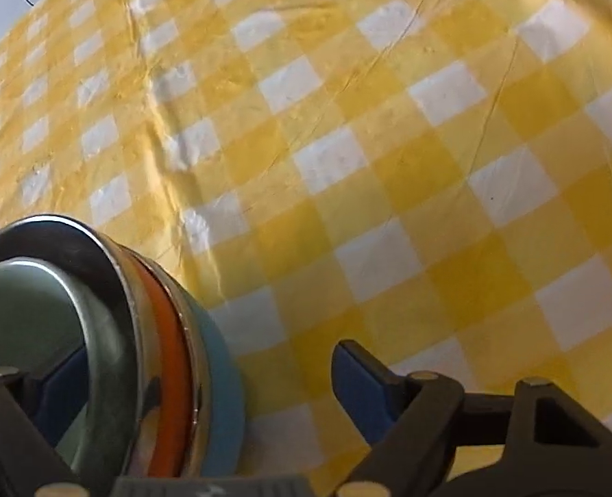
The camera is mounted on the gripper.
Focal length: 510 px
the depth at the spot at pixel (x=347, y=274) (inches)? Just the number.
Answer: 8.3
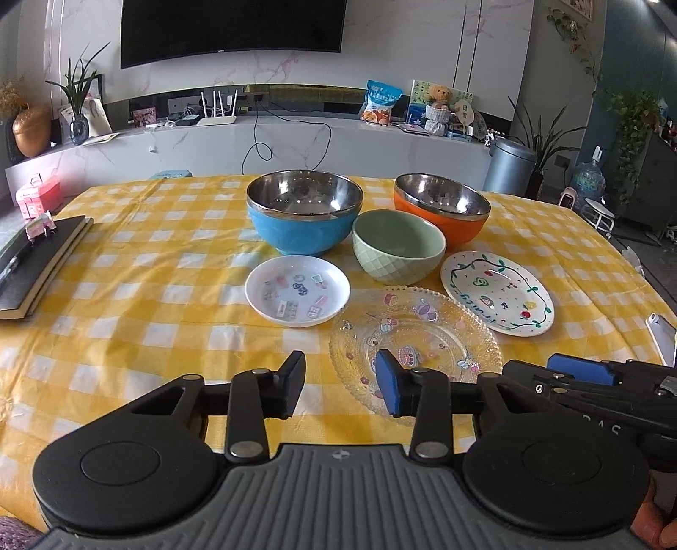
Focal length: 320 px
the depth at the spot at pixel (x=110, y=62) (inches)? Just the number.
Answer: 43.1
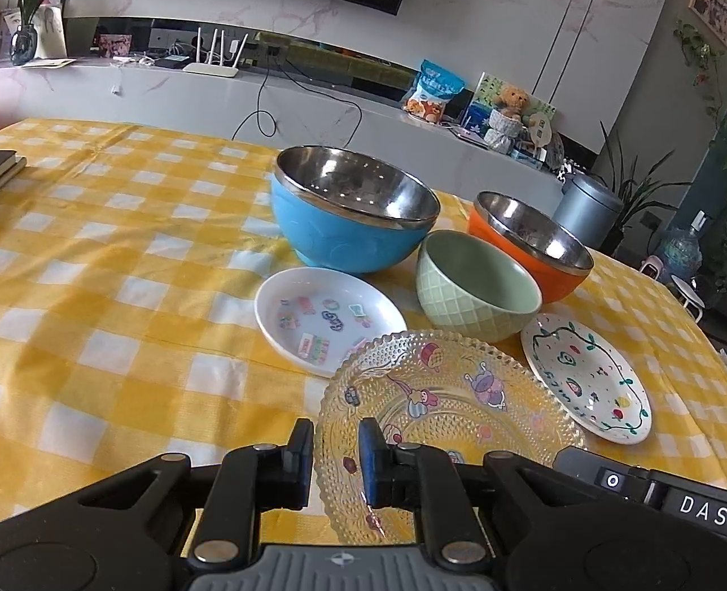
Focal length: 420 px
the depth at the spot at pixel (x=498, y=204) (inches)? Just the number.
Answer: 15.5
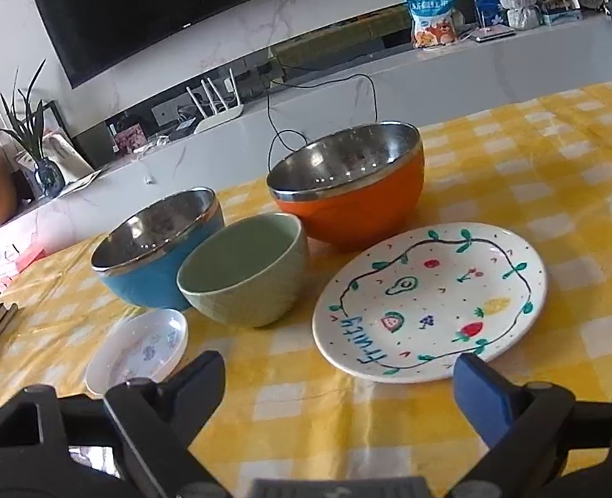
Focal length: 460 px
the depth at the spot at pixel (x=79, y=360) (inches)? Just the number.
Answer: 15.4
